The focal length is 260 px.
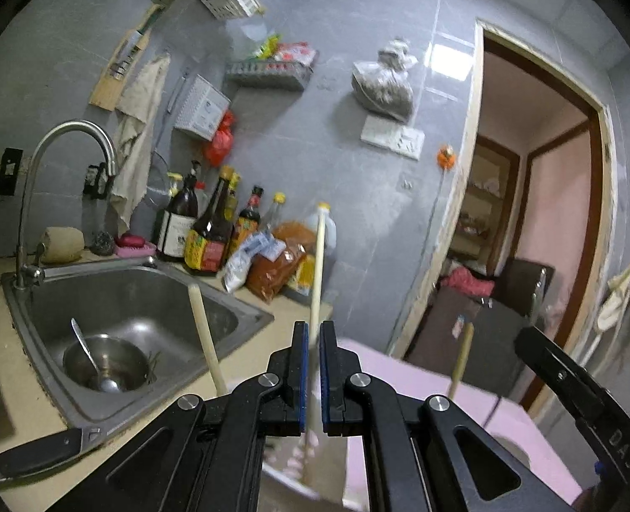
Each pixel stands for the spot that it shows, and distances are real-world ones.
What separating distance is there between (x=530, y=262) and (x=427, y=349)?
2.635ft

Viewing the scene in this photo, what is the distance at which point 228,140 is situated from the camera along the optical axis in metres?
0.688

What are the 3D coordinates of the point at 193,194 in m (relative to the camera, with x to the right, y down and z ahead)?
(-0.310, -0.158, 0.595)

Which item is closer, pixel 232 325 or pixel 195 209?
pixel 232 325

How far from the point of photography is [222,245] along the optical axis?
584 millimetres

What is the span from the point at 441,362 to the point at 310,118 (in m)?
1.193

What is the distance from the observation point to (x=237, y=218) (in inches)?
28.60

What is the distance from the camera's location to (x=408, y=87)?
22.06 inches

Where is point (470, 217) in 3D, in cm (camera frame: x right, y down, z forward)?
(125.3, -31.7, 179.7)

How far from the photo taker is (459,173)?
628 mm

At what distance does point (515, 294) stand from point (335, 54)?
1479mm

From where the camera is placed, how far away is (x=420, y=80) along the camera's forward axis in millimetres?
616

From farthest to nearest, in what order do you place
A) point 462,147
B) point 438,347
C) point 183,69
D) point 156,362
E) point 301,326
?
point 438,347
point 462,147
point 183,69
point 156,362
point 301,326

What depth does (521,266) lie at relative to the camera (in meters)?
1.172

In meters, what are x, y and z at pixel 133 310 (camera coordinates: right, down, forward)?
(-0.412, 0.121, 0.470)

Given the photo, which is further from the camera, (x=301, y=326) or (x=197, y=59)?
(x=197, y=59)

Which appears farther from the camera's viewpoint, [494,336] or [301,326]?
[494,336]

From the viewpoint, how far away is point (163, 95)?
0.477 metres

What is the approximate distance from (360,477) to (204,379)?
7.98 inches

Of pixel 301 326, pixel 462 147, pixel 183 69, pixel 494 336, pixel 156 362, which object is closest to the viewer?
pixel 301 326

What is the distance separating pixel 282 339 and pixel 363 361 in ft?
0.487

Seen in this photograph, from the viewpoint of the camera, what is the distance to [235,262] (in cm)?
57.0

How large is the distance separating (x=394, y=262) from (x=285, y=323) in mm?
347
